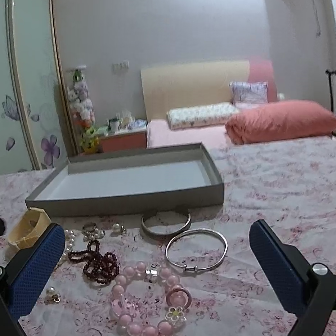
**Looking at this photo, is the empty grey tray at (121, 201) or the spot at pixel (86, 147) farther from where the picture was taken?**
the spot at pixel (86, 147)

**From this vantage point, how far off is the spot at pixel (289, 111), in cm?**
118.6 centimeters

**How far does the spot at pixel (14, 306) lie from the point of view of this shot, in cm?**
5.2 centimeters

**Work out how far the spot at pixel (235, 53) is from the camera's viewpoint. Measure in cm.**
211.8 centimeters

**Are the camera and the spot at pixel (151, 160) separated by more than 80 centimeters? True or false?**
false

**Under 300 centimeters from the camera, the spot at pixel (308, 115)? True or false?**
true

